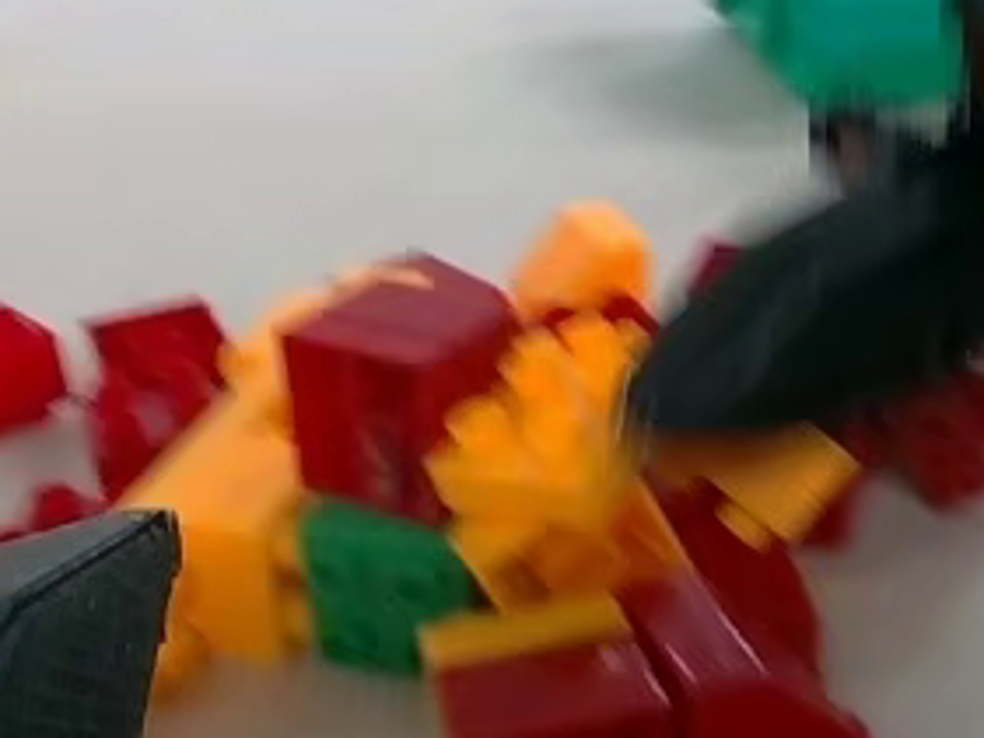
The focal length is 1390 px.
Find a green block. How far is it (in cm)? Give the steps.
Location: (386, 578)
Edge pixels: (305, 576), (463, 608)
Apparent size = sqrt((463 - 305)**2 + (608 - 576)**2) = 161 px
Real size ~ 3.0 cm
Distance from the camera = focal length * real size / apparent size = 1390 * 3.0 / 161 = 25.9 cm
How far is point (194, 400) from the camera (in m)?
0.318
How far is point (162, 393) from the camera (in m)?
0.320
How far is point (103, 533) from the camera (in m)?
0.093
